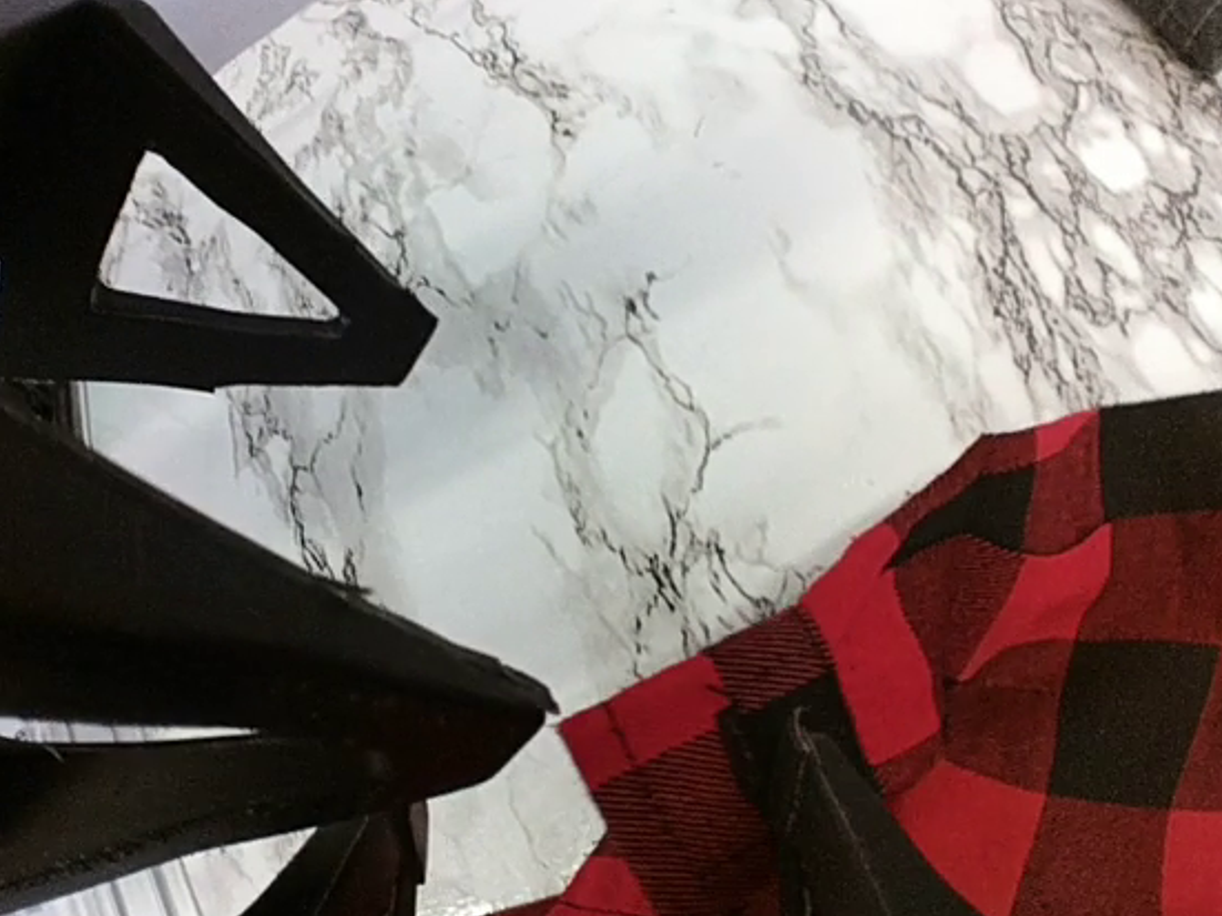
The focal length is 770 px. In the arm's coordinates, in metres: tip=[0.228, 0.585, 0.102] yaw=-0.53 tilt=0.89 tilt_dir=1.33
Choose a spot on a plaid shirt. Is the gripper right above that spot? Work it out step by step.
Plaid shirt: at (1045, 666)
Going straight down, the gripper lands at: (592, 790)
Gap right in the picture ≈ 0.083 m
Gap up in the picture ≈ 0.011 m
Picture right, in the arm's axes = (cos(yaw), sin(yaw)) = (cos(-0.53), sin(-0.53)) = (0.863, -0.506)
Picture up, in the arm's axes = (-sin(yaw), cos(yaw)) = (0.506, 0.863)
Move = gap right · picture right + gap up · picture up = 0.083 · (0.863, -0.506) + 0.011 · (0.506, 0.863) = (0.077, -0.033) m
Target = tip + move = (0.228, 0.585) + (0.077, -0.033) = (0.305, 0.552) m
Distance to move = √(0.077² + (-0.033)²) = 0.084 m
Lined up (within 0.02 m)? 0.084 ≥ 0.02, so no
